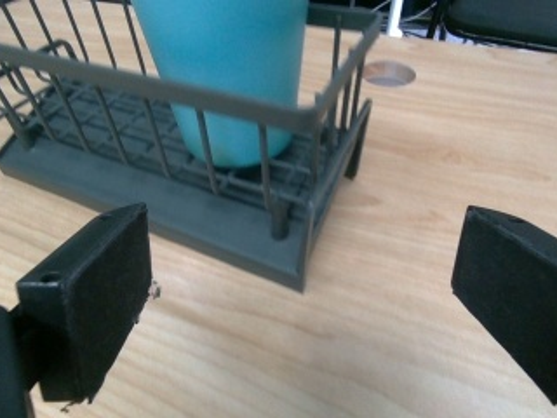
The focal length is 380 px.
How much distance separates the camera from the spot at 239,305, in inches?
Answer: 7.3
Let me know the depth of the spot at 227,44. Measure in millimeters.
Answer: 137
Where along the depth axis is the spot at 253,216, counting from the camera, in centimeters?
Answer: 20.0
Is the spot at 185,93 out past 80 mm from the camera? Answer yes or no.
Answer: yes
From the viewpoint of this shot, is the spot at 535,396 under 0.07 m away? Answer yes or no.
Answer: no
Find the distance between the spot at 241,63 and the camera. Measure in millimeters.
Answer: 144
